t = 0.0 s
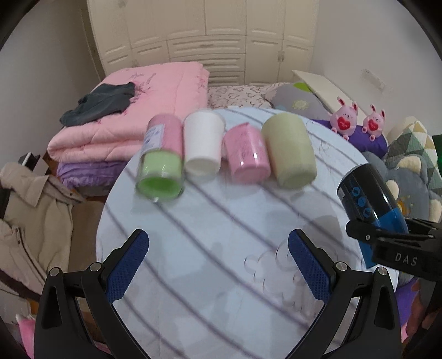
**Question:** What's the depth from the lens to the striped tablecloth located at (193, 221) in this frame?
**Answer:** about 22.4 cm

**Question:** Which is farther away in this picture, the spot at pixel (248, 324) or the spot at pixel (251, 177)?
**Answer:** the spot at pixel (251, 177)

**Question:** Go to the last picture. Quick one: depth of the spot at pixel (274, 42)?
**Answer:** about 126.0 cm

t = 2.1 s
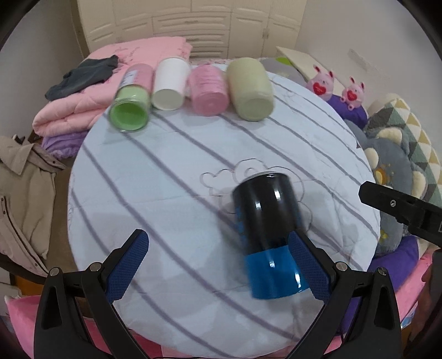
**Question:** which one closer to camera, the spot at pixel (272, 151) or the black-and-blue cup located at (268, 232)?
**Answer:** the black-and-blue cup located at (268, 232)

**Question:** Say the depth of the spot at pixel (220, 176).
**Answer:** about 21.2 cm

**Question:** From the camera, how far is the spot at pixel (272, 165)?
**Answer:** about 22.3 cm

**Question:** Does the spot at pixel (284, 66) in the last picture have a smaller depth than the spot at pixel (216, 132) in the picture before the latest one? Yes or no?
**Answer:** no

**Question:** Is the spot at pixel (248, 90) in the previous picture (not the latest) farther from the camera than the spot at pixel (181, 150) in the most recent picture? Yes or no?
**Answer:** yes

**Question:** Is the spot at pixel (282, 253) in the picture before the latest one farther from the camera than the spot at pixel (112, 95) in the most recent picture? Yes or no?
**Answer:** no

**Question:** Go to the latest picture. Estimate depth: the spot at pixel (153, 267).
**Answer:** about 15.5 cm

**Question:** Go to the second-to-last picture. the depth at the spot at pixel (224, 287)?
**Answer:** about 17.3 cm

